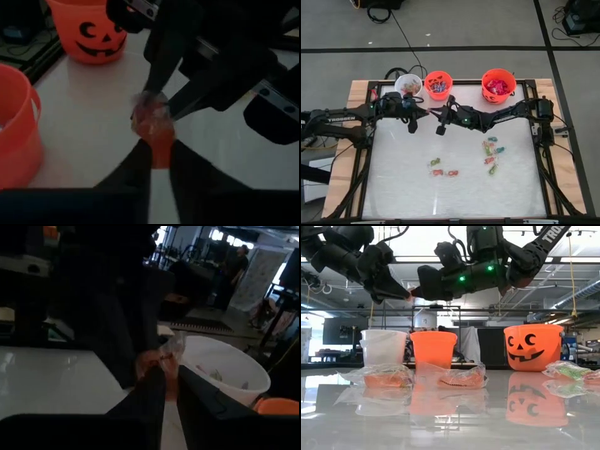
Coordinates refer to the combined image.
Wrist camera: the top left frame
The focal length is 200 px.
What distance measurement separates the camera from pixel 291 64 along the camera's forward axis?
53.2 centimetres

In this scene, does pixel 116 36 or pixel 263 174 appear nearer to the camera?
pixel 263 174

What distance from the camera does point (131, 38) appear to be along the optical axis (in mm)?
556

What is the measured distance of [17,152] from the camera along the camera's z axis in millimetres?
203

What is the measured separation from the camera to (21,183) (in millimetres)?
251

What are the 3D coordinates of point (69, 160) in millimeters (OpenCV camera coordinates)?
(-115, 70, 288)

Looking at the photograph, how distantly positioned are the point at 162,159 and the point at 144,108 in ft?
0.092

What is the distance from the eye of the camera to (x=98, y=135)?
323mm

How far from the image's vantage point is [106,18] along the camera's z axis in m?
0.369

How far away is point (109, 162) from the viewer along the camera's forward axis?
291mm

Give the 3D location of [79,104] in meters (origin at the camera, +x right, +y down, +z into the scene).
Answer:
(-0.129, -0.013, 0.366)

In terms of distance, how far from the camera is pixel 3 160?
0.637 ft

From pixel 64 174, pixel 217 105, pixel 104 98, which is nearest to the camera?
pixel 217 105

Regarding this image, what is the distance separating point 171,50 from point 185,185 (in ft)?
0.269

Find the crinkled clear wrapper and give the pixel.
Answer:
(145,102)

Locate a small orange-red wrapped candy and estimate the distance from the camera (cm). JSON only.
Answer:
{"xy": [155, 132], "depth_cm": 9.9}

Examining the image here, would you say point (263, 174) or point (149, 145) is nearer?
point (149, 145)

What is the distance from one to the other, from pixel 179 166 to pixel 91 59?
396 mm
